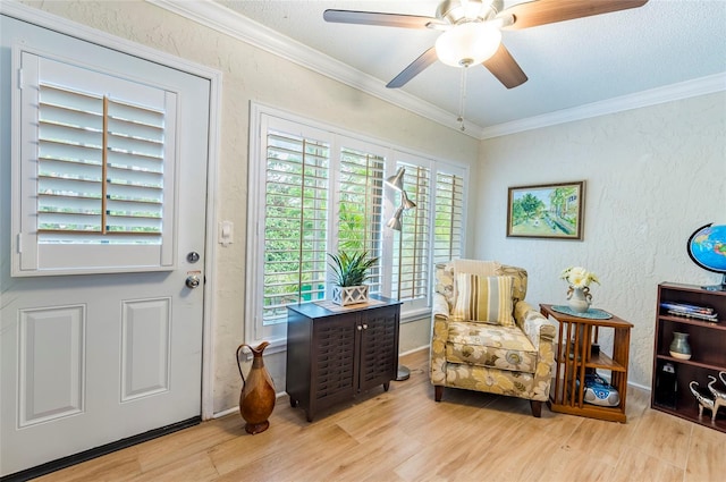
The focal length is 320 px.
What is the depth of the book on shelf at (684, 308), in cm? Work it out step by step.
Edge pixels: (661, 304), (714, 311)
Physical size ~ 37.9 cm
Size in pixels = sqrt((714 - 661)**2 + (311 - 304)**2) = 53 px
Distance = focal length * physical size / size in pixels = 320 * 37.9 / 53 = 228.8 cm
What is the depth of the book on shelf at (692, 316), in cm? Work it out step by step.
Edge pixels: (668, 314), (717, 318)
Physical size ~ 34.5 cm
Size in pixels = sqrt((717 - 668)**2 + (318 - 314)**2) = 49 px
Distance = focal length * physical size / size in pixels = 320 * 34.5 / 49 = 225.3 cm
